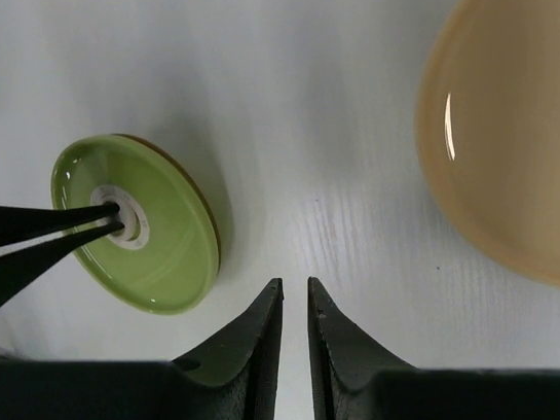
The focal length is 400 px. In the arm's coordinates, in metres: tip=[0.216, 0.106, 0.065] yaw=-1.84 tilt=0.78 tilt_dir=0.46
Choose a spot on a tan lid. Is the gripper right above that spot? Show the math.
Tan lid: pixel (542, 208)
Spot straight below the gripper: (357, 240)
Gap right in the picture ≈ 0.073 m
Gap up in the picture ≈ 0.031 m
Picture right, in the arm's axes = (cos(yaw), sin(yaw)) = (cos(-1.84), sin(-1.84)) = (-0.266, -0.964)
Picture up, in the arm's axes = (-sin(yaw), cos(yaw)) = (0.964, -0.266)
Move = gap right * picture right + gap up * picture up = 0.073 * (-0.266, -0.964) + 0.031 * (0.964, -0.266) = (0.010, -0.079) m
Goal = tip + move = (0.216, 0.106) + (0.010, -0.079) = (0.226, 0.027) m
Length of the move = sqrt(0.010^2 + (-0.079)^2) = 0.080 m
Lined up (within 0.02 m)? 0.080 >= 0.02, so no
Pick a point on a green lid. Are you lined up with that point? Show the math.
Green lid: pixel (157, 265)
Spot straight below the gripper: (357, 240)
Gap right in the picture ≈ -0.120 m
Gap up in the picture ≈ -0.033 m
Picture right, in the arm's axes = (cos(yaw), sin(yaw)) = (cos(-1.84), sin(-1.84)) = (-0.266, -0.964)
Picture up, in the arm's axes = (-sin(yaw), cos(yaw)) = (0.964, -0.266)
Move = gap right * picture right + gap up * picture up = -0.120 * (-0.266, -0.964) + (-0.033) * (0.964, -0.266) = (0.000, 0.124) m
Goal = tip + move = (0.216, 0.106) + (0.000, 0.124) = (0.216, 0.230) m
Length of the move = sqrt(0.000^2 + 0.124^2) = 0.124 m
Lined up (within 0.02 m)? 0.124 >= 0.02, so no
